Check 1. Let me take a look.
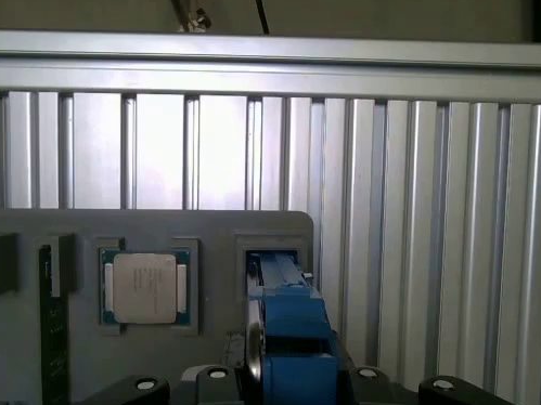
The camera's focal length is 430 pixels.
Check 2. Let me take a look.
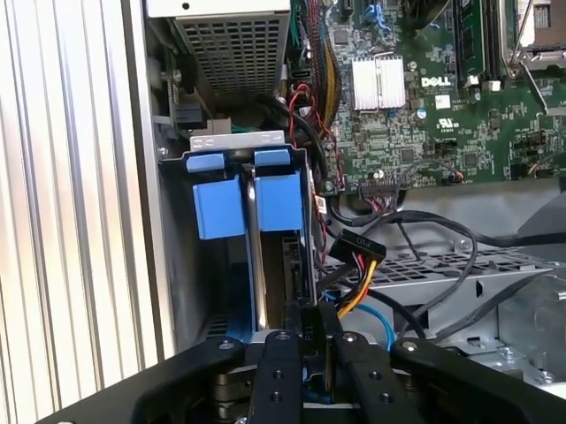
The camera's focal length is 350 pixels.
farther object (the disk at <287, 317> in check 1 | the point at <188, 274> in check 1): The point at <188, 274> in check 1
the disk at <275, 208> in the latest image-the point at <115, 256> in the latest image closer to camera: The disk at <275, 208> in the latest image
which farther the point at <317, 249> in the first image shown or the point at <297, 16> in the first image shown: The point at <297, 16> in the first image shown
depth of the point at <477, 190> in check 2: 327 mm
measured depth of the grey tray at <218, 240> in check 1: 261 mm
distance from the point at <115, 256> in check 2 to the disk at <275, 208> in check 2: 220 mm
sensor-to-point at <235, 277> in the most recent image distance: 310 mm
